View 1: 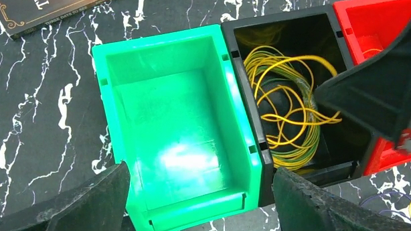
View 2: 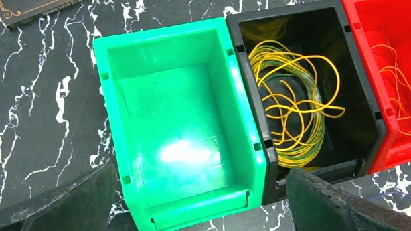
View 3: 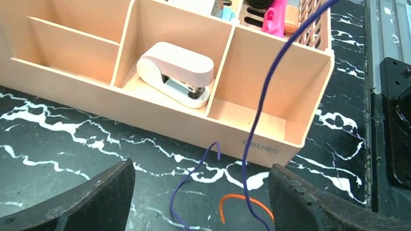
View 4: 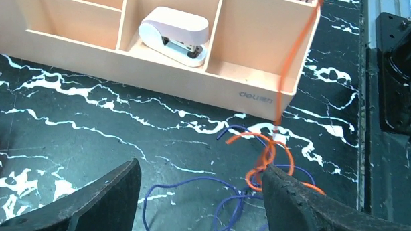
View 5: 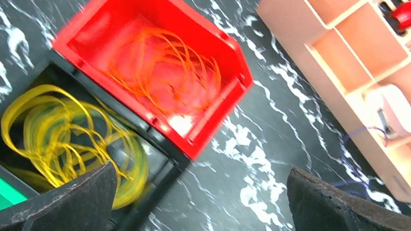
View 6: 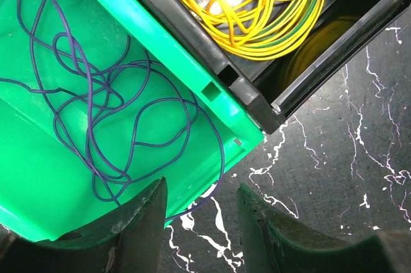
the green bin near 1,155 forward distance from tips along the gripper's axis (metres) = 0.010
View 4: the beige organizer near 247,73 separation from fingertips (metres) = 0.191
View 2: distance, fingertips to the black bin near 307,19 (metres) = 0.227
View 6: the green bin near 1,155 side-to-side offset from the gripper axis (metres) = left 0.109
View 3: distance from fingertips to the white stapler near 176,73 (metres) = 0.110
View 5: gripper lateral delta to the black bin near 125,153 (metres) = left 0.089
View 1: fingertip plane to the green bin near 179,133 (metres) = 0.130
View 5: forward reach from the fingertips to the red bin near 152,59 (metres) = 0.220
